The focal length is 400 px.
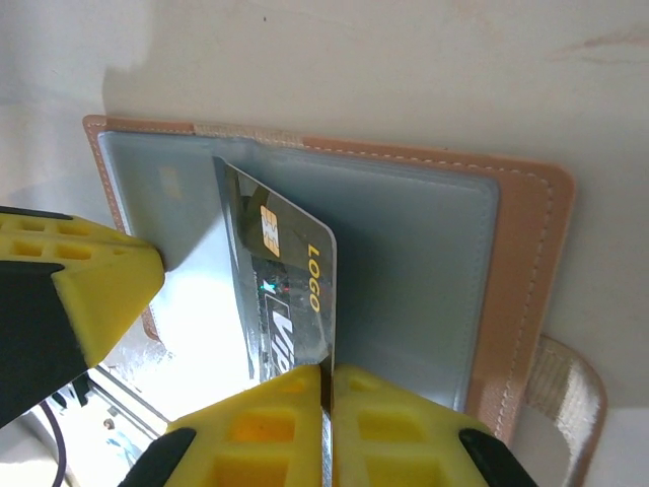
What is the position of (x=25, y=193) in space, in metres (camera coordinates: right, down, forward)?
(-0.168, -0.028, 0.223)

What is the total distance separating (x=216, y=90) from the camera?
0.112 meters

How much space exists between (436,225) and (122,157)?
0.114m

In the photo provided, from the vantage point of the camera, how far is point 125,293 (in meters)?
0.135

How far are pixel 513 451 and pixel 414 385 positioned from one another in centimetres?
3.1

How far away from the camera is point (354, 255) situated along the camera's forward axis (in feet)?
0.346

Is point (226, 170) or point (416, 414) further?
point (226, 170)

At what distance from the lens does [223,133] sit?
0.116 metres

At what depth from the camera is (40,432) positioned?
54.3 cm

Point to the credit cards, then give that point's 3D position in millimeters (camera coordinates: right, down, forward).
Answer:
(279, 274), at (-12, 9, 113)

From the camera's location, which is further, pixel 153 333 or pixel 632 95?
pixel 153 333

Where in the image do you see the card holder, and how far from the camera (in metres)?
(426, 254), 0.093 metres

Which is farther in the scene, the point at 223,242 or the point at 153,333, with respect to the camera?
the point at 153,333

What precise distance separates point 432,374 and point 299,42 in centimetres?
9.0

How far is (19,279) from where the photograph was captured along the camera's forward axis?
0.108 m

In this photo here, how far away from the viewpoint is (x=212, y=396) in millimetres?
198

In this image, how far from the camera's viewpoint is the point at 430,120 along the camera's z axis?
0.082 m

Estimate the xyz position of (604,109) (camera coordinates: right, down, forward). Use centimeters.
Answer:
(4.7, -2.2, 6.6)

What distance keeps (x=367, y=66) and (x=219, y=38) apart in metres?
0.044
